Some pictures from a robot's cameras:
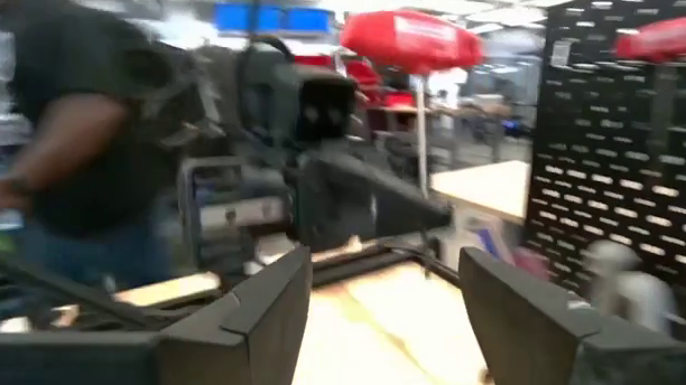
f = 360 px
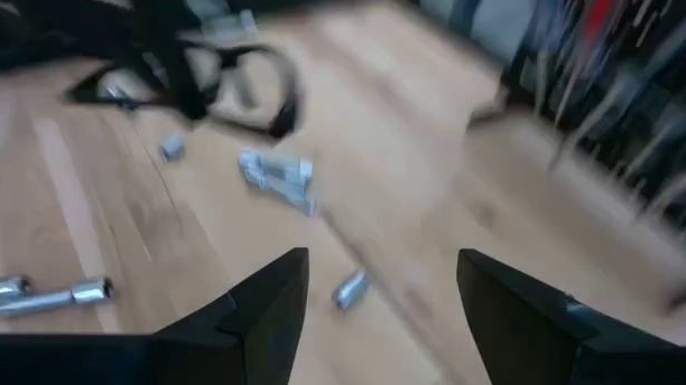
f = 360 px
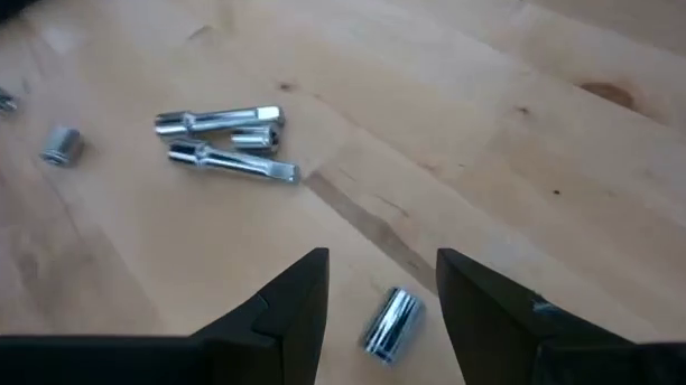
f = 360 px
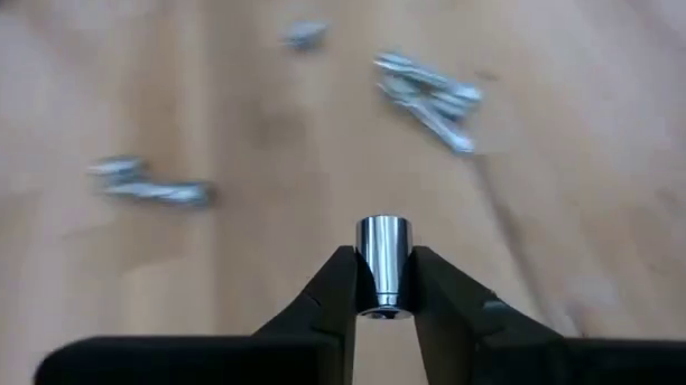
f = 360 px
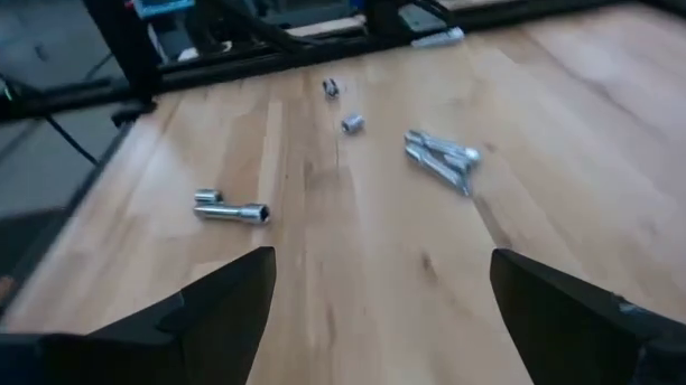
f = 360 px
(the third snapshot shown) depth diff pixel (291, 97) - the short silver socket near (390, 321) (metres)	0.08
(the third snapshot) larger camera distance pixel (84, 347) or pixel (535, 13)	pixel (535, 13)
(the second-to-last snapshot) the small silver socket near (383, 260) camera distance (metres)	0.09
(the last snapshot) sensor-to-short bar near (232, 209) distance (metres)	0.30
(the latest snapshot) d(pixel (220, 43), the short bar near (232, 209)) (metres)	0.43
